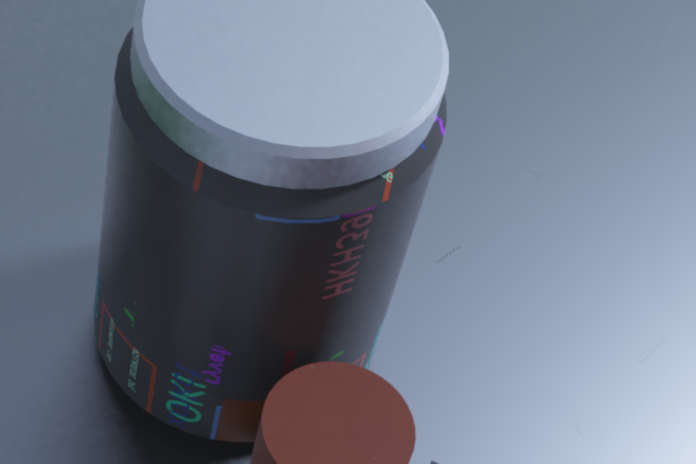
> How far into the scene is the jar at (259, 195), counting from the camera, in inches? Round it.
15 inches.
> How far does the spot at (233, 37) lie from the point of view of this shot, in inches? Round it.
16 inches.
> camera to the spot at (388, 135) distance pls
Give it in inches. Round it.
15 inches.
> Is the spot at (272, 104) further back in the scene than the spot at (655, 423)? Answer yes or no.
No.
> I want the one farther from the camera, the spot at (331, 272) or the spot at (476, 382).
The spot at (476, 382).
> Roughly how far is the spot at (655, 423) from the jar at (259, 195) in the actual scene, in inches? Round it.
7 inches.
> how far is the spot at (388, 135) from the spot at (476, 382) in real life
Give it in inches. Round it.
6 inches.
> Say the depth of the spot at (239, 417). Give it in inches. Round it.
18 inches.
